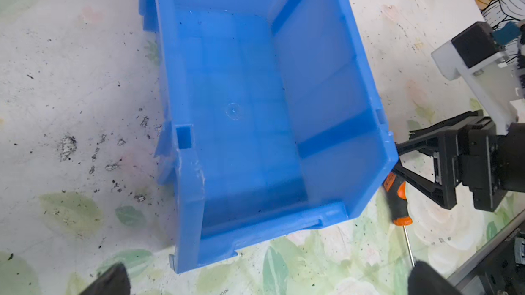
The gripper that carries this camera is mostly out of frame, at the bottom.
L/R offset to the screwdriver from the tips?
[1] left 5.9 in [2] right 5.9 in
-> [2]
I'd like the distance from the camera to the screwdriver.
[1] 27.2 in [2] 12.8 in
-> [2]
